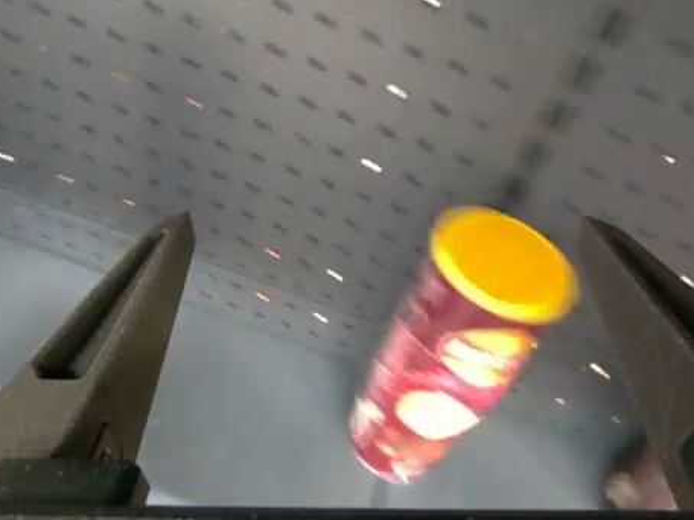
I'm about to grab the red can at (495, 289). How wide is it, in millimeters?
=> Maybe 78 millimeters.
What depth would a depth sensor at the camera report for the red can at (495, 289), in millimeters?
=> Approximately 252 millimeters.
